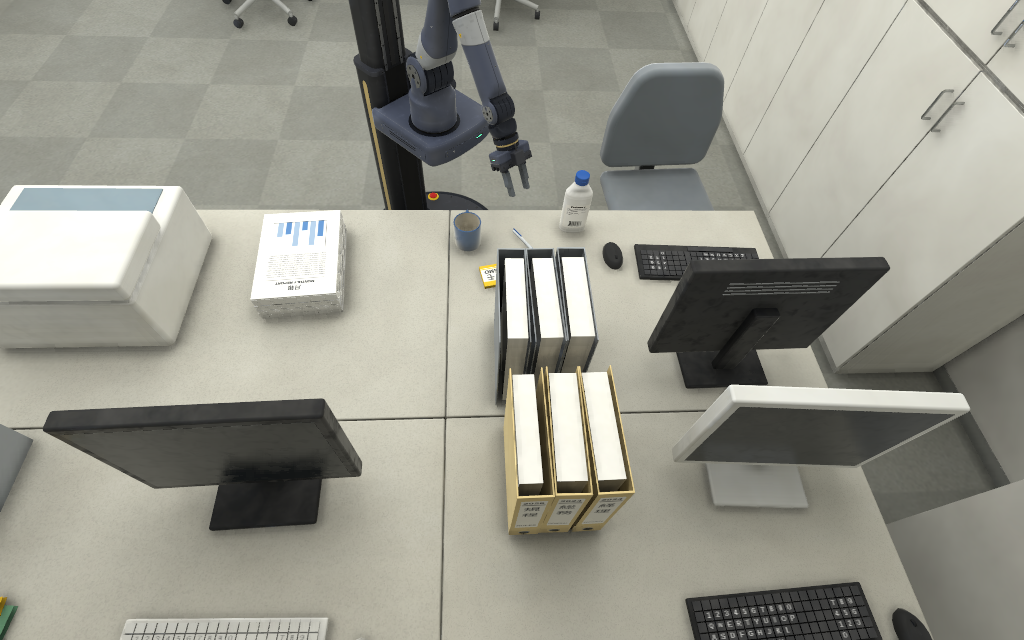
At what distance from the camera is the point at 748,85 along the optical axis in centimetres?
284.2

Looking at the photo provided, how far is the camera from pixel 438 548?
3.597ft

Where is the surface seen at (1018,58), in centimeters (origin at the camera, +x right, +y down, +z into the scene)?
(140.6, -72.6, 143.7)

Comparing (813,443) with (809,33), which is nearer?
(813,443)

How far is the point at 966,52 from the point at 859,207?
583mm

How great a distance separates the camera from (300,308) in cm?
136.5

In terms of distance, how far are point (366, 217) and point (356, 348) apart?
46.8cm

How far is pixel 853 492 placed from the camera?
120.9cm

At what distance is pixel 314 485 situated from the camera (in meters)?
1.138

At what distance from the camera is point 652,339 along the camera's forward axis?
127.6cm

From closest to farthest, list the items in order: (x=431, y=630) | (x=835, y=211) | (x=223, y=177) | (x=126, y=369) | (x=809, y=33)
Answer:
(x=431, y=630), (x=126, y=369), (x=835, y=211), (x=809, y=33), (x=223, y=177)

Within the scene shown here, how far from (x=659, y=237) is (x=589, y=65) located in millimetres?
2282

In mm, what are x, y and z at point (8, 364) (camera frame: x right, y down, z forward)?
(-1239, 109, 1273)

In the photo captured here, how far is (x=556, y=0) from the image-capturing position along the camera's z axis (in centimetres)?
385.5

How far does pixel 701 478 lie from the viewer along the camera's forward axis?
47.56 inches

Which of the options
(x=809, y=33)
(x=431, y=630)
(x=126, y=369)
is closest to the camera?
(x=431, y=630)

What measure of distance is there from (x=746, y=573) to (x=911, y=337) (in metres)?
1.431

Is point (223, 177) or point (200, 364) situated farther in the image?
point (223, 177)

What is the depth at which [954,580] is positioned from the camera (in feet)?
4.668

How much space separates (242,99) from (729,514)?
3.271 meters

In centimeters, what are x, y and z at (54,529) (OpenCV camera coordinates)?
(-95.3, 43.6, 107.8)

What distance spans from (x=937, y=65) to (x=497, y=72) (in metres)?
1.491
